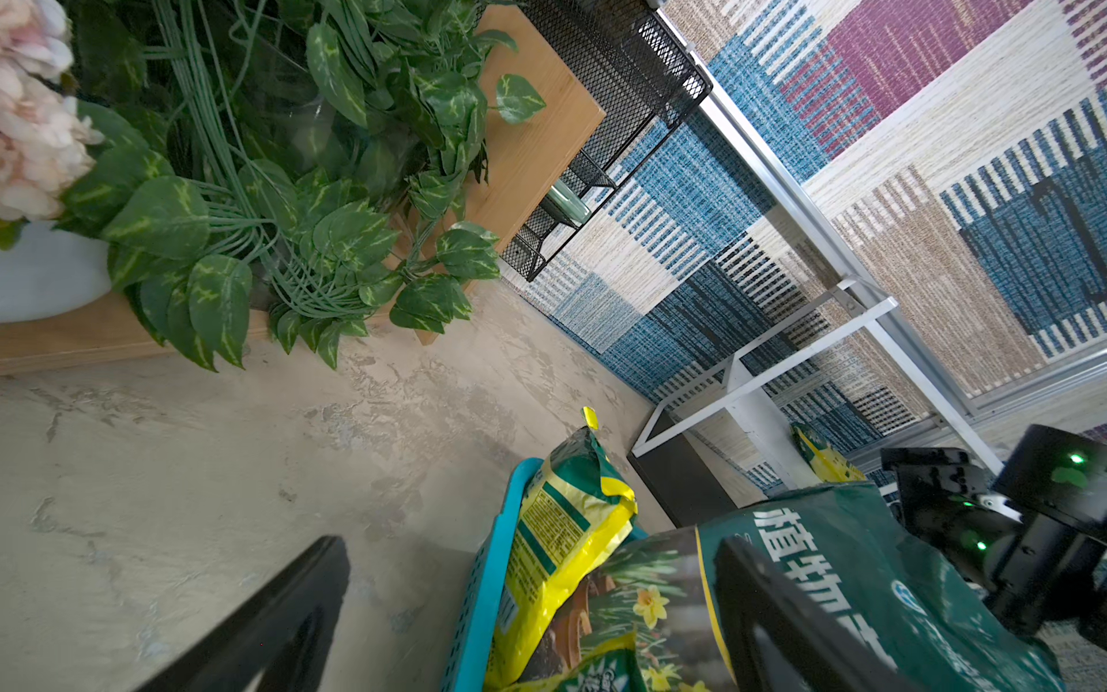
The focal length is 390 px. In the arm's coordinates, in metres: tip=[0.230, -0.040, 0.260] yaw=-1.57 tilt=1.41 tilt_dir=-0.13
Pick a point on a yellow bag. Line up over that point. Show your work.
Yellow bag: pixel (578, 510)
Going straight down, the gripper lands: below the image
Gap right in the image ≈ 0.112 m
Gap up in the image ≈ 0.088 m
Image right, in the arm's axes = (cos(yaw), sin(yaw)) = (cos(-1.57), sin(-1.57)) = (0.001, -1.000)
Image up, in the arm's axes = (-sin(yaw), cos(yaw)) = (1.000, 0.001)
Move = gap right × image right + gap up × image up = 0.112 × (0.001, -1.000) + 0.088 × (1.000, 0.001) = (0.088, -0.112) m
Goal = tip + move = (0.230, -0.040) + (0.088, -0.112) = (0.318, -0.152) m
Length of the move = √(0.088² + (-0.112)²) = 0.142 m
Lined up to begin with (within 0.02 m)? 0.142 ≥ 0.02, so no
